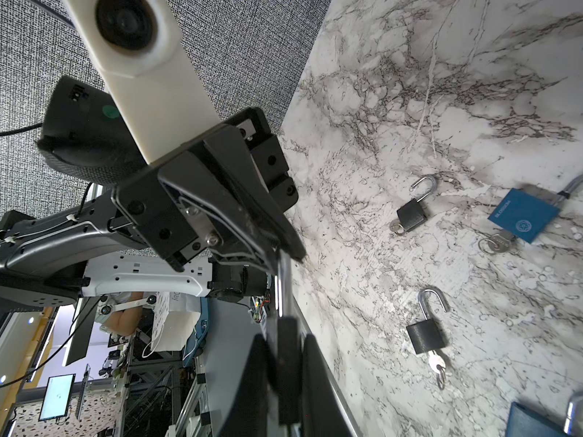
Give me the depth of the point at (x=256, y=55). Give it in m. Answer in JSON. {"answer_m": 0.626}
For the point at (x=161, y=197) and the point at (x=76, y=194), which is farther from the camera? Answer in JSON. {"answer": "point at (x=76, y=194)"}
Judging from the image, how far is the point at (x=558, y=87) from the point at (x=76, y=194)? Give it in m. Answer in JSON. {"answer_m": 0.891}
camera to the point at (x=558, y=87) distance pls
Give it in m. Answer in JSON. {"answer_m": 0.225}
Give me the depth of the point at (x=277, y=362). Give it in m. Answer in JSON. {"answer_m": 0.078}
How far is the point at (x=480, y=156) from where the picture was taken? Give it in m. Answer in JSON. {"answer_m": 0.268}
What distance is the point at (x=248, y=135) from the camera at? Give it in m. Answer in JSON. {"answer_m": 0.162}
